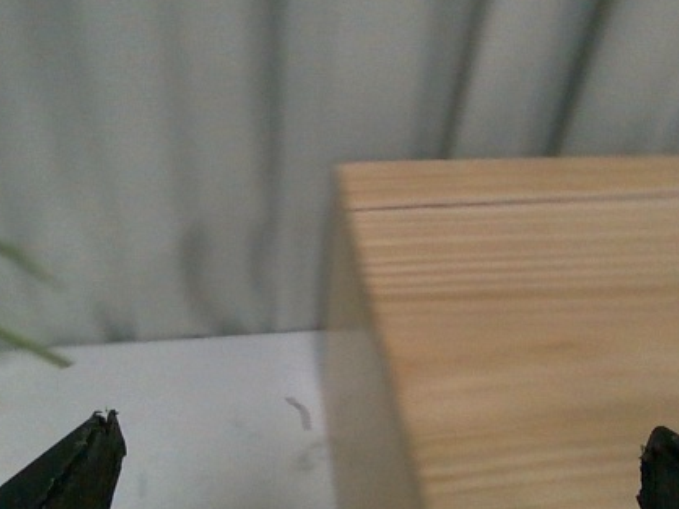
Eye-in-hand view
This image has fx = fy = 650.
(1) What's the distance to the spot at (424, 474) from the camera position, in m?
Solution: 0.214
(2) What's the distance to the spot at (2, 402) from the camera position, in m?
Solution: 0.474
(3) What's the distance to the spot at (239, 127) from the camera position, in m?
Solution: 0.415
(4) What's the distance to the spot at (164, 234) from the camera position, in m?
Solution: 0.464
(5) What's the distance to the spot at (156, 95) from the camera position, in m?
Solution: 0.389
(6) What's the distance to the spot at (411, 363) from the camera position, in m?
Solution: 0.255
